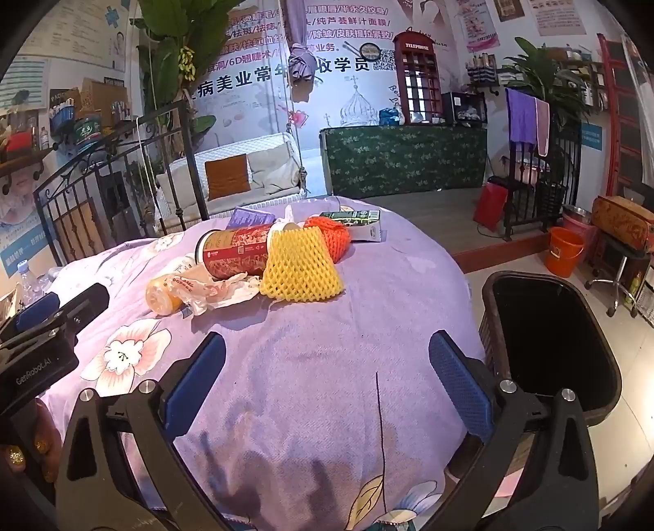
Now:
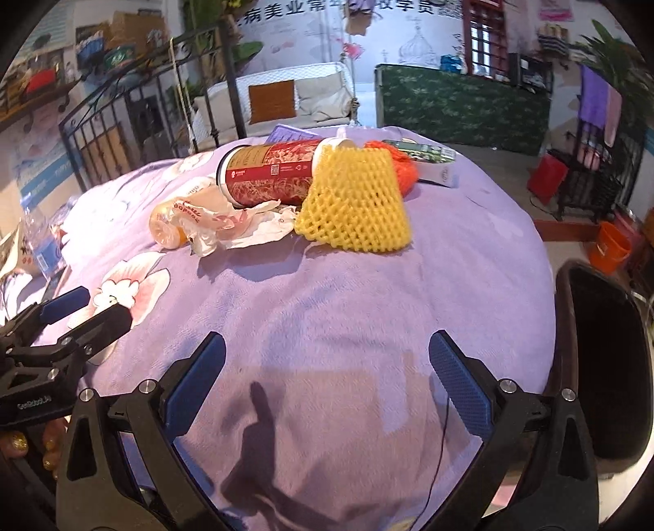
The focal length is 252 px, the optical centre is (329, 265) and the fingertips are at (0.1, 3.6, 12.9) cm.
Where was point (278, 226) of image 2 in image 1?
[248, 290]
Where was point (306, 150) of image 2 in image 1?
[261, 234]
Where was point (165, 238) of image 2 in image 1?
[159, 307]
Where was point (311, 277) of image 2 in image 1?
[275, 322]
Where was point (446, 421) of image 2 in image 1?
[379, 398]
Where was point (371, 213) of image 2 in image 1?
[311, 273]
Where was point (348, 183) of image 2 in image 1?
[292, 255]
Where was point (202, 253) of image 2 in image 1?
[197, 312]
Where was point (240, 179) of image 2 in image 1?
[215, 258]
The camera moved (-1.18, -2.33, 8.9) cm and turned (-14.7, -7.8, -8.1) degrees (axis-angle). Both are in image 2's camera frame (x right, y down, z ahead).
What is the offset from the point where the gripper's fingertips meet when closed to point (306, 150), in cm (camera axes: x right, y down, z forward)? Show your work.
Match in image 1: (261, 234)
Lens distortion: small
Corrected for the turn = (261, 234) rotated by (14.7, 7.8, 8.1) degrees = (303, 159)
Parallax in y = 159 − 150 = 9 px, too small to triangulate
Estimated depth ≈ 23.3 cm
Right of the camera ≈ -2.3 cm
Down from the camera ≈ -11.4 cm
Offset = (right, down, depth) − fingertips = (-2.3, -11.4, 23.3) − (0.1, 3.6, 12.9) = (-2.4, -15.0, 10.4) cm
Between the fingers? no
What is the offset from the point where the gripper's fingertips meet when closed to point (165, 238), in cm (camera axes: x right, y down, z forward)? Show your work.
Match in image 1: (159, 307)
Lens distortion: too large to triangulate
Estimated depth ≈ 25.8 cm
Right of the camera ≈ -19.9 cm
Down from the camera ≈ -3.2 cm
Offset = (right, down, depth) − fingertips = (-19.9, -3.2, 25.8) − (0.1, 3.6, 12.9) = (-20.0, -6.8, 12.9) cm
Between the fingers? no
